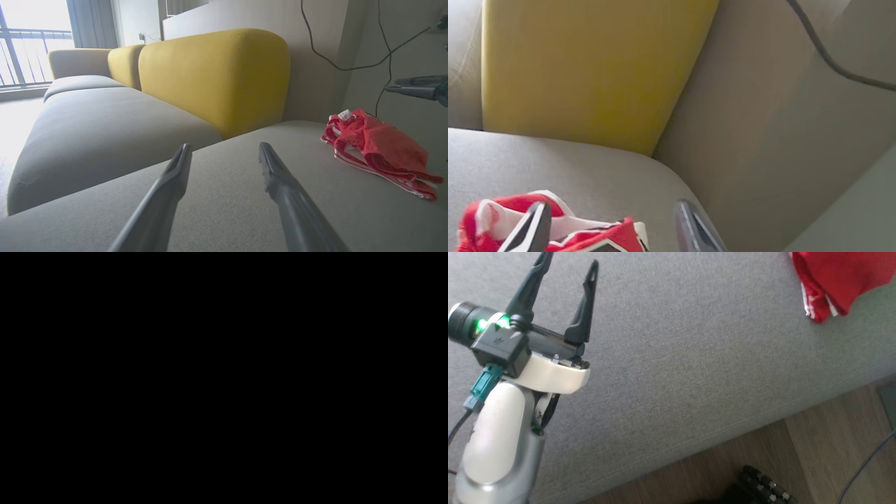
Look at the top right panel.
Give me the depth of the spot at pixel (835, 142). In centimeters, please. 39 centimeters from the camera.
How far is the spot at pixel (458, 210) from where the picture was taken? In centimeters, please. 24 centimeters or so.
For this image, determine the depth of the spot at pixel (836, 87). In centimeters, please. Maybe 35 centimeters.
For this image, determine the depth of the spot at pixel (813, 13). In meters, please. 0.40 meters from the camera.
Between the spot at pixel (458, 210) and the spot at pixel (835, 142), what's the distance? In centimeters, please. My estimate is 40 centimeters.
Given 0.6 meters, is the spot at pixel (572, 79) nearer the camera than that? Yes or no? Yes
